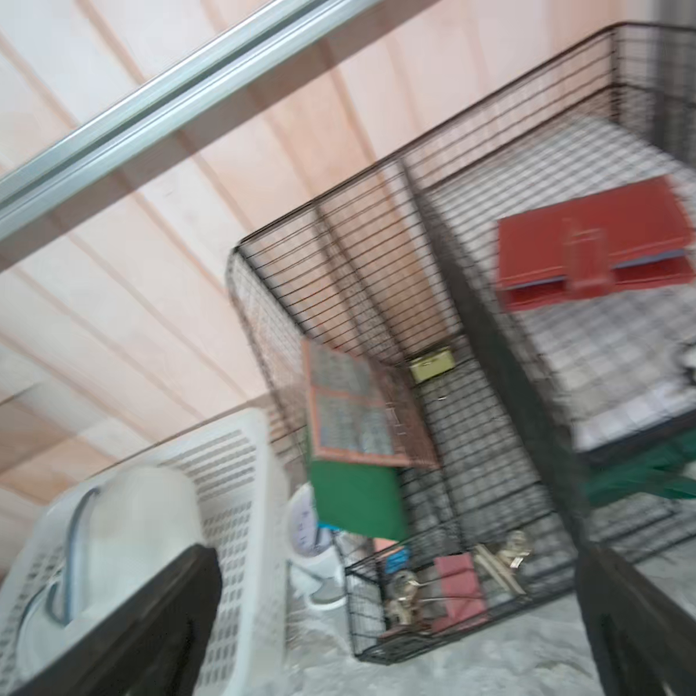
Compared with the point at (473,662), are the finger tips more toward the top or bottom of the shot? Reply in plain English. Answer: The finger tips are closer to the top edge than the point at (473,662).
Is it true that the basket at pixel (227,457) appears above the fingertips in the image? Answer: Yes.
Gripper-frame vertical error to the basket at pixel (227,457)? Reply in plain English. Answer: It's 9.7in down.
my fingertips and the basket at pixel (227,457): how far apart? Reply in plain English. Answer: 17.7in in a straight line.
